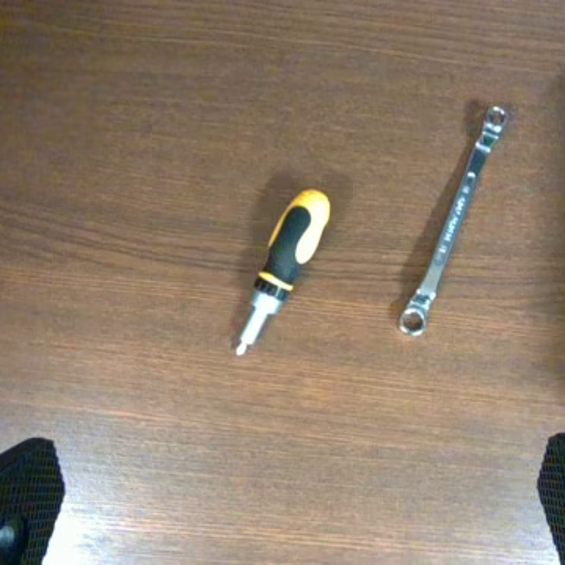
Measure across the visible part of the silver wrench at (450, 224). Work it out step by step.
True size ≈ 16.8 cm
Edge pixels: (408, 333), (497, 106)
Size in pixels = sqrt((497 - 408)^2 + (333 - 106)^2) = 244 px
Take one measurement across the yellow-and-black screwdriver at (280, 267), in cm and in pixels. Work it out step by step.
True size ≈ 12.2 cm
Edge pixels: (237, 354), (319, 190)
Size in pixels = sqrt((319 - 237)^2 + (354 - 190)^2) = 183 px
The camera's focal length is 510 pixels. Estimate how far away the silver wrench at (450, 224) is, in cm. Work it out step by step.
Distance from the camera = focal length * true size / size in pixels = 510 * 16.8 / 244 = 35.1 cm
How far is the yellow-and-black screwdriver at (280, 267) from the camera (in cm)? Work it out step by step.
Distance from the camera = focal length * true size / size in pixels = 510 * 12.2 / 183 = 34.0 cm
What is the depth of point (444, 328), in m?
0.35
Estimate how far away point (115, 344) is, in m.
0.35
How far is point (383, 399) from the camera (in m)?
0.35
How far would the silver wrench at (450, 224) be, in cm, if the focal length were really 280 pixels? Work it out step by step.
Distance from the camera = focal length * true size / size in pixels = 280 * 16.8 / 244 = 19.3 cm
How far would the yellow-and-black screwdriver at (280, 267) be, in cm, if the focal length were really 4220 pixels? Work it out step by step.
Distance from the camera = focal length * true size / size in pixels = 4220 * 12.2 / 183 = 281.3 cm
